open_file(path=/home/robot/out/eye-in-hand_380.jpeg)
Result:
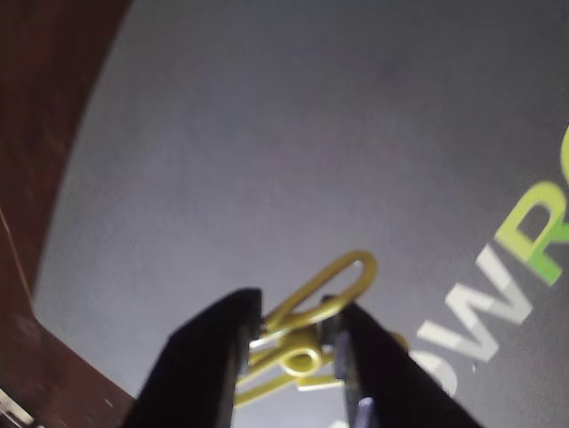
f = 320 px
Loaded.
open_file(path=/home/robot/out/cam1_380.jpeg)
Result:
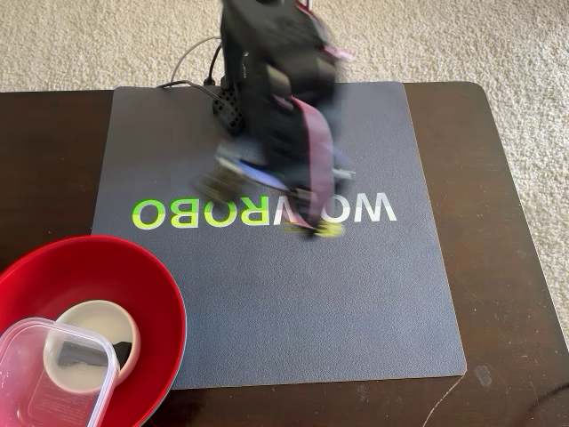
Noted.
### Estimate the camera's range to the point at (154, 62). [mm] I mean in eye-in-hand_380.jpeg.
192

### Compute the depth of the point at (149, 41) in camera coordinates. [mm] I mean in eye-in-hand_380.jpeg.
188

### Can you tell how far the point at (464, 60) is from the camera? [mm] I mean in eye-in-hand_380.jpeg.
158

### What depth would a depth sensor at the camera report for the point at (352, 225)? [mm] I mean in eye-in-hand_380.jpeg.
204

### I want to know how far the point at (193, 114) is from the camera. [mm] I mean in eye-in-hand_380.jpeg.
200

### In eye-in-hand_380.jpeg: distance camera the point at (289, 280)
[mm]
233

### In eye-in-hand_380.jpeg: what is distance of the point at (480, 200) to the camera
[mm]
180

